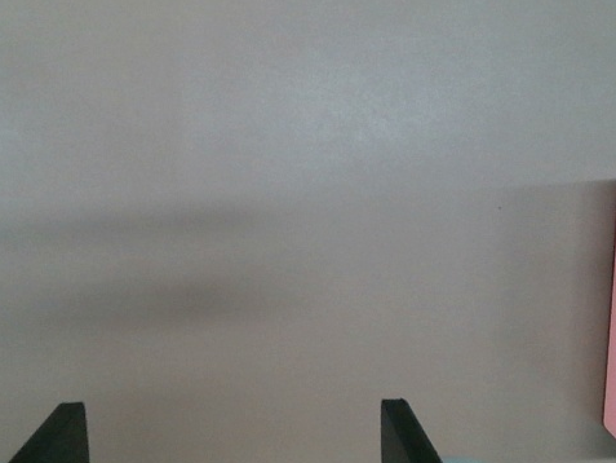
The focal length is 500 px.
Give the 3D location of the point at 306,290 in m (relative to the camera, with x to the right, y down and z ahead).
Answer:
(-0.002, 0.067, 0.576)

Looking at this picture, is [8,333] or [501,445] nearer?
[8,333]

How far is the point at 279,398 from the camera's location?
0.592 metres

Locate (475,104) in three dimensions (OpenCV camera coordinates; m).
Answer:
(0.182, -0.139, 0.557)

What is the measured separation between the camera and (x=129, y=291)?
0.563 meters

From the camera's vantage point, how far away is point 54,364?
22.40 inches

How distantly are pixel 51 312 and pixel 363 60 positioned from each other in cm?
45.5

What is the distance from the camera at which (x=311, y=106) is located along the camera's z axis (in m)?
0.546

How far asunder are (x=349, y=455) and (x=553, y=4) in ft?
1.826

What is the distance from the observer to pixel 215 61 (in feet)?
1.743

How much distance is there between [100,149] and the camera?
1.762 feet

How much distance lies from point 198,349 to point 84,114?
29.6 cm

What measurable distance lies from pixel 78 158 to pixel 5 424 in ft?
1.100

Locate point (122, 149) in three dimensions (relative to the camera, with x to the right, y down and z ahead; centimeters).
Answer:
(-20.6, -9.1, 53.9)

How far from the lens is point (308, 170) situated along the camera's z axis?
0.556 meters

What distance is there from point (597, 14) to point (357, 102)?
0.888 ft

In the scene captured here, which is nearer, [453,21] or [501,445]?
[453,21]

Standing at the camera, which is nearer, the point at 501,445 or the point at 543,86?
the point at 543,86

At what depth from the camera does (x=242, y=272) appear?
0.568 meters

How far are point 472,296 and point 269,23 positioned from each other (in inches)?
14.95

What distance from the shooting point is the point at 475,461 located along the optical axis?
61.9cm
